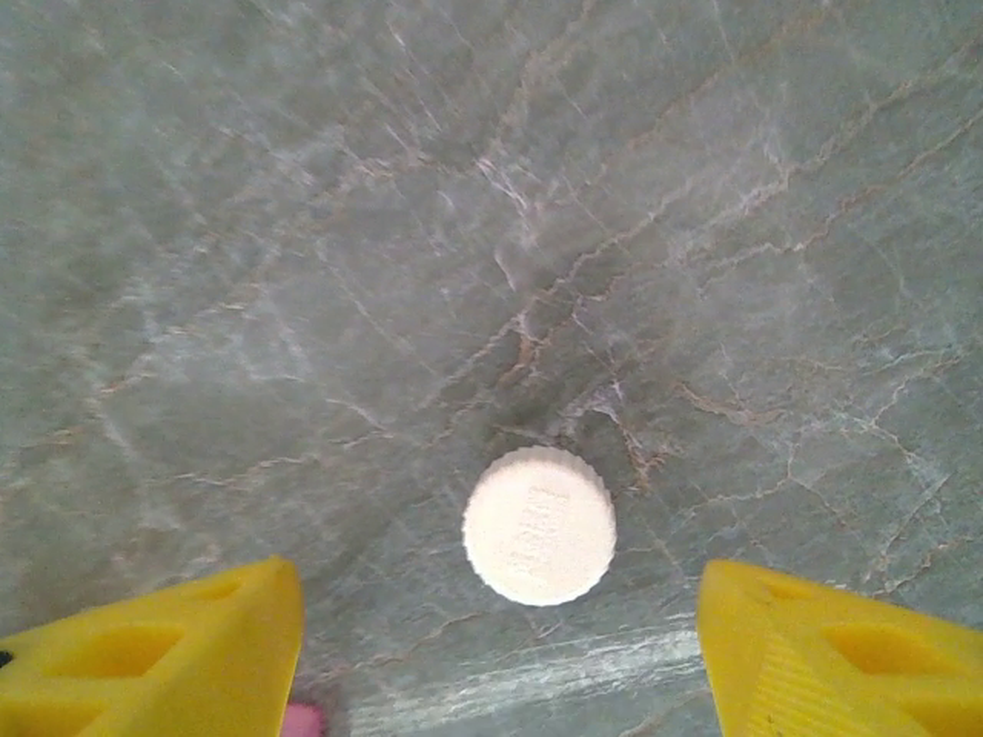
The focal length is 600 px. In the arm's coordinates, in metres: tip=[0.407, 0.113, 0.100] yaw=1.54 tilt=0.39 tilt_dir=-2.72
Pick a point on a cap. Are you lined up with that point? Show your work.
Cap: pixel (538, 527)
Where the gripper would land: (544, 472)
Error right in the picture ~ -0.002 m
Error up in the picture ~ -0.015 m
Picture right, in the arm's axes = (cos(yaw), sin(yaw)) = (cos(1.54), sin(1.54)) = (0.031, 1.000)
Picture up, in the arm's axes = (-sin(yaw), cos(yaw)) = (-1.000, 0.031)
Move = error right * picture right + error up * picture up = -0.002 * (0.031, 1.000) + (-0.015) * (-1.000, 0.031) = (0.015, -0.002) m
Target = tip + move = (0.407, 0.113) + (0.015, -0.002) = (0.422, 0.111) m
Length of the move = sqrt(0.015**2 + (-0.002)**2) = 0.015 m
Lined up (within 0.02 m)? 0.015 < 0.02, so yes
